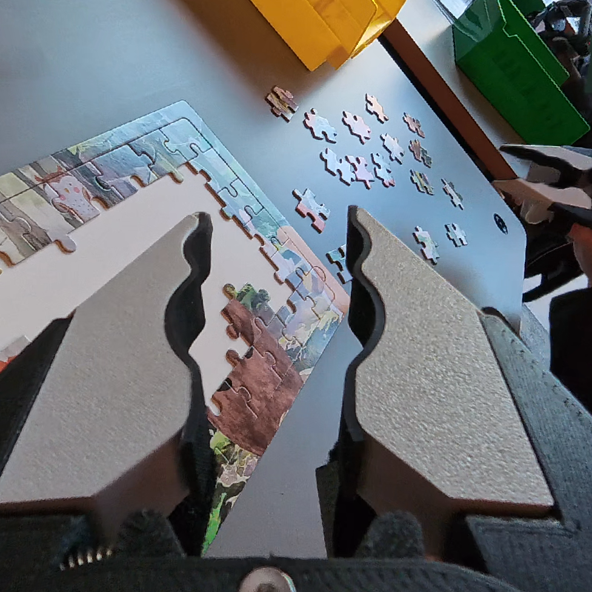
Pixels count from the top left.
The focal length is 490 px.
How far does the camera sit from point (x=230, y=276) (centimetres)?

33.7 centimetres

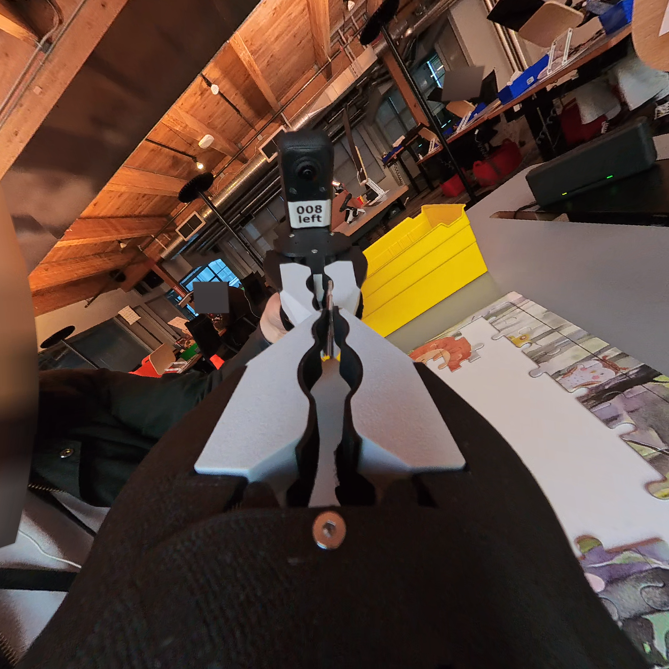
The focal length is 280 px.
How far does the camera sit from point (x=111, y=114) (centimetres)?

256.7 centimetres

